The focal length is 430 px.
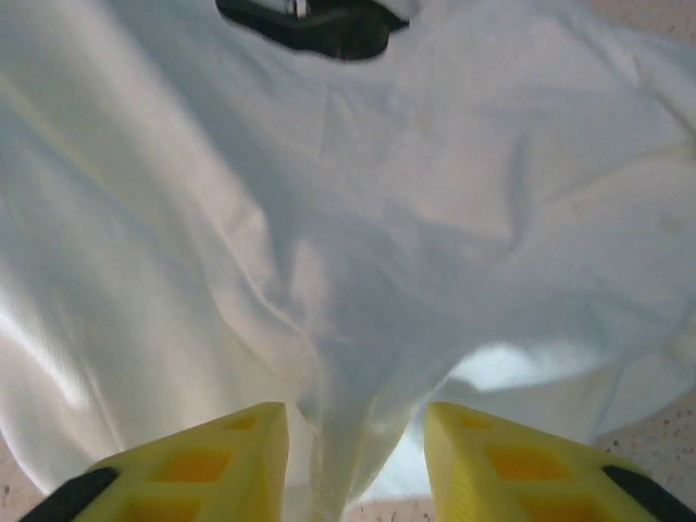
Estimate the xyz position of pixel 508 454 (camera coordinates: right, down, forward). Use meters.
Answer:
(0.027, 0.032, 0.071)

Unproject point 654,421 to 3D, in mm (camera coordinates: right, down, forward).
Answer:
(139, 71, 193)

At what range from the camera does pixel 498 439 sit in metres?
0.072

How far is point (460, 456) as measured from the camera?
0.220ft

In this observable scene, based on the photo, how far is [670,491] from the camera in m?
0.186

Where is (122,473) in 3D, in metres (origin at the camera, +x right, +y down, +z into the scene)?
(-0.034, 0.031, 0.063)

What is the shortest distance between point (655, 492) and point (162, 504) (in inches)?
2.67

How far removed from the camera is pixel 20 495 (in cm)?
20.0

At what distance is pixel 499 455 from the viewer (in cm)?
7.0

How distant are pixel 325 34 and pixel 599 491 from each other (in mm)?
194

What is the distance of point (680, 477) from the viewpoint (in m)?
0.187

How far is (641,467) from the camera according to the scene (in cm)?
18.9

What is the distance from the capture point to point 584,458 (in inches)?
2.57

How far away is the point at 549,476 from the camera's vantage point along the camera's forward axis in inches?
2.65
